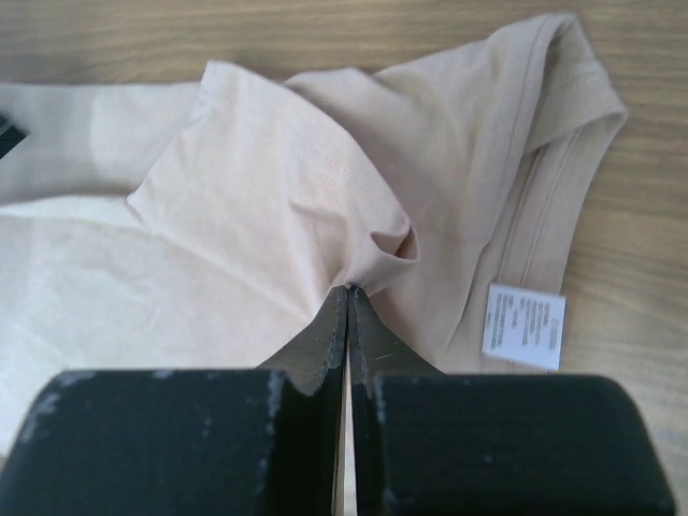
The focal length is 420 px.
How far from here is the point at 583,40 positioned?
155mm

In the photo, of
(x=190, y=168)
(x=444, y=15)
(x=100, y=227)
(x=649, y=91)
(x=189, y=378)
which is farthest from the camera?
(x=100, y=227)

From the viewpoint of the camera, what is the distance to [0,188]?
1.182ft

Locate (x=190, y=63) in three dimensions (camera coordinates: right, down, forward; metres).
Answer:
(-0.098, -0.122, 0.259)

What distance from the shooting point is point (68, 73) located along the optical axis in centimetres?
31.4

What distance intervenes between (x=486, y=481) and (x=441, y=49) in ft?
0.645

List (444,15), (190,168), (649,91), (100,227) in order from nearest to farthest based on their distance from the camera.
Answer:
(649,91) → (444,15) → (190,168) → (100,227)

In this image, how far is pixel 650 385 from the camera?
0.527 feet

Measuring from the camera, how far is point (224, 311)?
0.796 feet

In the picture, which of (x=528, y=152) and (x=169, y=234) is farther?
(x=169, y=234)

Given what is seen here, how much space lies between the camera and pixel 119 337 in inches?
11.61

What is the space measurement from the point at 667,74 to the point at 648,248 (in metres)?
0.065

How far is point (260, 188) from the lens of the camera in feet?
0.747

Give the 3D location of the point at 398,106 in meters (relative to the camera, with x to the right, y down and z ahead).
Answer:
(0.022, -0.068, 0.185)

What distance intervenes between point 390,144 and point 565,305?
101 millimetres

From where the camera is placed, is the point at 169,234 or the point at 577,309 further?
the point at 169,234

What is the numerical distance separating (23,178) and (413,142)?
33.9 cm

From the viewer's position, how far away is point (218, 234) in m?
0.240

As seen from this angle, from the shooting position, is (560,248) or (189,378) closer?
(189,378)

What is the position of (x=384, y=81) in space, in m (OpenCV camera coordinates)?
(0.016, -0.081, 0.189)

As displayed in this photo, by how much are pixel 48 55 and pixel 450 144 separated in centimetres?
33.3

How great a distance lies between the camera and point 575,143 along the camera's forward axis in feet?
0.528

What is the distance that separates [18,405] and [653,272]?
1.541 ft
